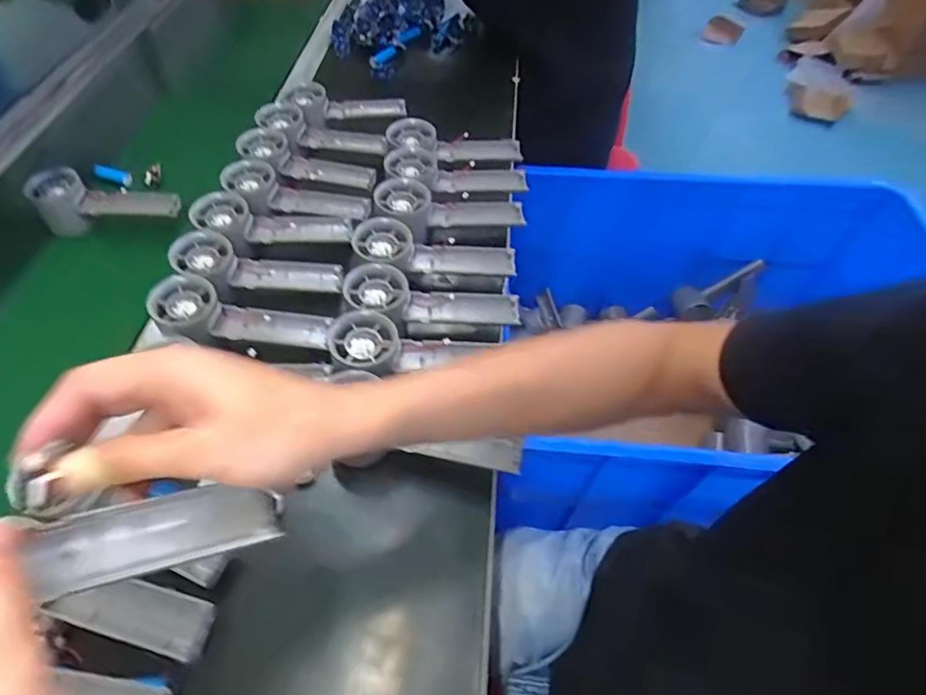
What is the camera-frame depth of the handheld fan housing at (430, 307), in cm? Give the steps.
Edge pixels: (342, 282), (516, 324)
Actual size across the line of sight: about 16.6 cm
Size in the image = sqrt((516 - 342)^2 + (324 - 282)^2) = 179 px
Focal length: about 530 px
Distance from the camera = focal length * actual size / size in the image = 530 * 16.6 / 179 = 49.2 cm
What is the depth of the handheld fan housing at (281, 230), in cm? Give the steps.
Edge pixels: (190, 205), (348, 243)
Actual size across the line of sight: about 17.0 cm
Size in the image = sqrt((348 - 190)^2 + (243 - 205)^2) = 163 px
Distance from the camera = focal length * actual size / size in the image = 530 * 17.0 / 163 = 55.3 cm
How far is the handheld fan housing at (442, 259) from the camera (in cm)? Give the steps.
Edge pixels: (352, 232), (514, 275)
Actual size across the line of sight: about 16.6 cm
Size in the image = sqrt((514 - 352)^2 + (275 - 232)^2) = 168 px
Distance from the camera = focal length * actual size / size in the image = 530 * 16.6 / 168 = 52.4 cm
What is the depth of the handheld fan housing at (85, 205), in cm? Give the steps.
Edge pixels: (27, 179), (175, 217)
Actual size across the line of sight: about 17.1 cm
Size in the image = sqrt((175 - 27)^2 + (217 - 179)^2) = 153 px
Distance from the camera = focal length * actual size / size in the image = 530 * 17.1 / 153 = 59.2 cm
